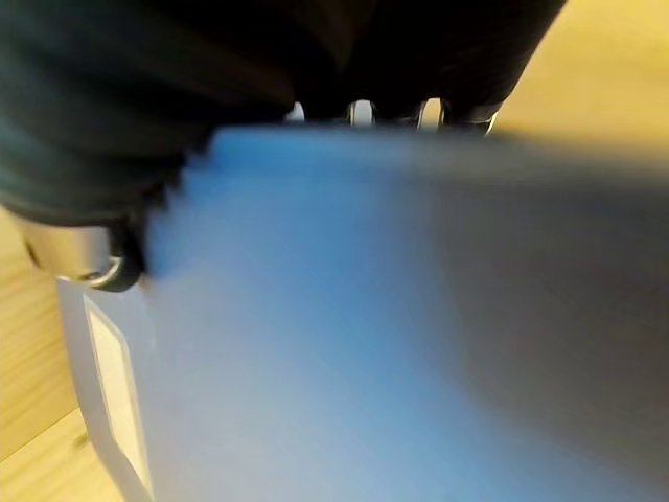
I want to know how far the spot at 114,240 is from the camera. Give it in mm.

Approximately 89 millimeters

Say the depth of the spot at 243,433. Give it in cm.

Approximately 9.2 centimeters

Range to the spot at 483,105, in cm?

Approximately 7.9 centimeters

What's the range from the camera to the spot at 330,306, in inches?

Approximately 2.4 inches

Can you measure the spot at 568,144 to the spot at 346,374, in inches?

Approximately 1.9 inches

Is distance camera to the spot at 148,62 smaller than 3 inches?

Yes

